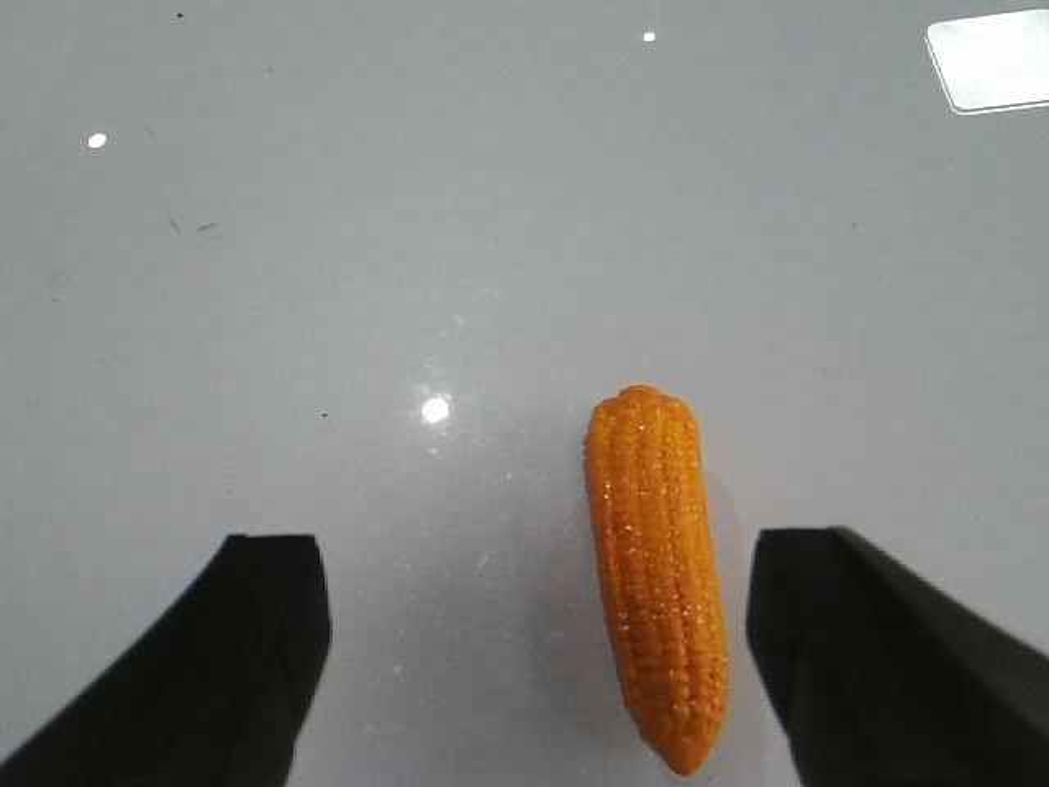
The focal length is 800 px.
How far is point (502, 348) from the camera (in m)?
0.395
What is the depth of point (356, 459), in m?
0.376
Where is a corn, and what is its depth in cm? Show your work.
Position in the image: (658, 573)
Edge pixels: (600, 588), (715, 573)
Size in pixels = √((715 − 600)² + (588 − 573)²) = 116 px
True size ≈ 4.1 cm
Distance from the camera = focal length × true size / size in pixels = 800 × 4.1 / 116 = 28.3 cm
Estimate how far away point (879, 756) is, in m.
0.076
